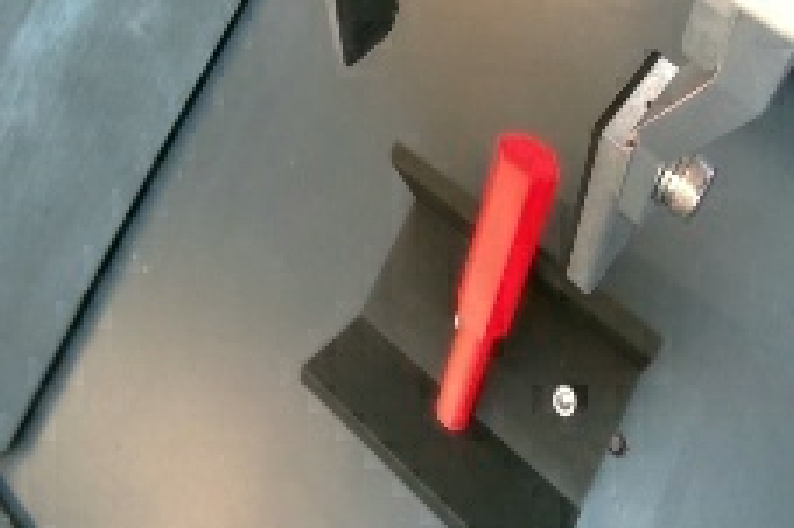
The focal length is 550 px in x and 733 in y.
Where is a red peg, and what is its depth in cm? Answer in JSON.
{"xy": [522, 176], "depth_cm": 17.4}
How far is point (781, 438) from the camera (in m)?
0.22
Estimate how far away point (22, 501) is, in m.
0.30
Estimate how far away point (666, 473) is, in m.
0.23
